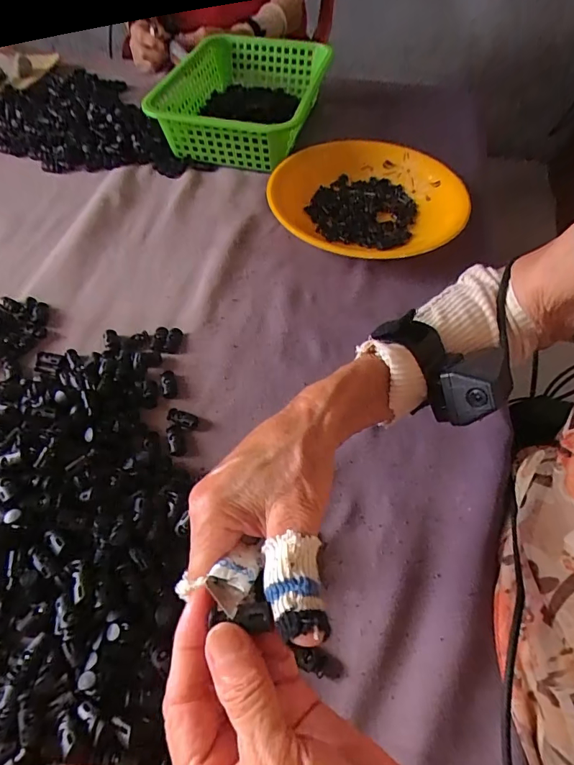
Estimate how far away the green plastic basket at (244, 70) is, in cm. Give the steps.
Edge pixels: (141, 101), (316, 101)
Real size: about 27.1 cm
Apparent size = 316 - 141 = 175 px
Focal length: about 430 px
Distance = focal length * real size / apparent size = 430 * 27.1 / 175 = 66.6 cm
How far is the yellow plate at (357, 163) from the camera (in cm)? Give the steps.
Edge pixels: (266, 199), (470, 199)
Real size: about 25.9 cm
Apparent size = 470 - 266 = 204 px
Distance = focal length * real size / apparent size = 430 * 25.9 / 204 = 54.6 cm
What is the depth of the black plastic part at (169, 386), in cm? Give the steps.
Edge pixels: (167, 370), (170, 399)
Real size: about 2.8 cm
Apparent size = sqrt((170 - 167)^2 + (399 - 370)^2) = 29 px
Distance = focal length * real size / apparent size = 430 * 2.8 / 29 = 41.5 cm
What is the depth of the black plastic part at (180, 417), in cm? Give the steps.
Edge pixels: (167, 413), (198, 425)
Real size: about 3.0 cm
Apparent size = sqrt((198 - 167)^2 + (425 - 413)^2) = 33 px
Distance = focal length * real size / apparent size = 430 * 3.0 / 33 = 39.1 cm
